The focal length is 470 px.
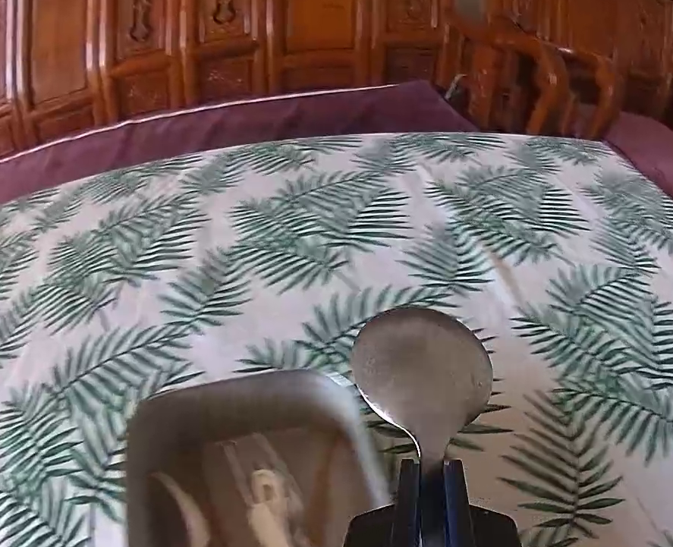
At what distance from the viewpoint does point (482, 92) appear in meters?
0.95

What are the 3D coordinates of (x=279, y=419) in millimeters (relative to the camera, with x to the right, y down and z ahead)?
(-34, 81, 254)

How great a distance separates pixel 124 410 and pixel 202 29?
1.08m

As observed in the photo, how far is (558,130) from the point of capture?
74.5 centimetres

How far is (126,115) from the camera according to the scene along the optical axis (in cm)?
111.4

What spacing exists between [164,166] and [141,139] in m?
0.47

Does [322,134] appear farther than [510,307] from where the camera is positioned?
Yes

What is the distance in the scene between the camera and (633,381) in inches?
11.39

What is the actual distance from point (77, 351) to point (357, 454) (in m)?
0.24

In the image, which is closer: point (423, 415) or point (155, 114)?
point (423, 415)

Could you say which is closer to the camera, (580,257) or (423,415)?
(423,415)

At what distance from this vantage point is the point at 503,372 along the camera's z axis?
0.986 ft

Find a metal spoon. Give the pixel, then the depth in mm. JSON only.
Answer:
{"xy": [422, 373], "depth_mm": 138}

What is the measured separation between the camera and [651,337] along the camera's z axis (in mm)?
325

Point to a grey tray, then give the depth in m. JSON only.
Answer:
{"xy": [158, 449], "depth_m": 0.226}

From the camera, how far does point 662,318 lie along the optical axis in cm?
34.3

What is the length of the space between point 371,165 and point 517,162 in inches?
7.68

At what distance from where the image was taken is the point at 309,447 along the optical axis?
256mm

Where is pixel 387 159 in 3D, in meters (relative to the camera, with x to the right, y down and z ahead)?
(0.058, -0.141, 0.563)
